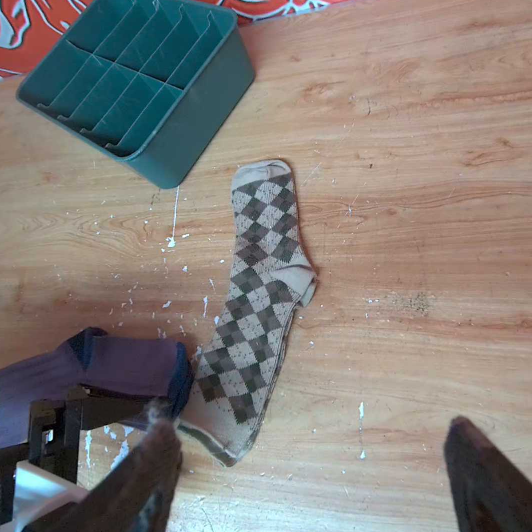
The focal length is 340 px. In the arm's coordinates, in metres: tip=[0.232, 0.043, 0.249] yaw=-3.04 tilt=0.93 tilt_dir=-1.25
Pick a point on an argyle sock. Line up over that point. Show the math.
Argyle sock: at (272, 273)
Where the gripper would land: (385, 416)
Gap right in the picture ≈ -0.109 m
Gap up in the picture ≈ 0.134 m
Picture right, in the arm's axes = (cos(yaw), sin(yaw)) = (cos(-3.04), sin(-3.04)) = (-0.995, -0.101)
Picture up, in the arm's axes = (-sin(yaw), cos(yaw)) = (0.101, -0.995)
Move = gap right × picture right + gap up × picture up = -0.109 × (-0.995, -0.101) + 0.134 × (0.101, -0.995) = (0.122, -0.122) m
Goal = tip + move = (0.232, 0.043) + (0.122, -0.122) = (0.354, -0.079) m
Length of the move = √(0.122² + (-0.122)²) = 0.173 m
Lined up before moving (within 0.02 m)? 0.173 ≥ 0.02, so no
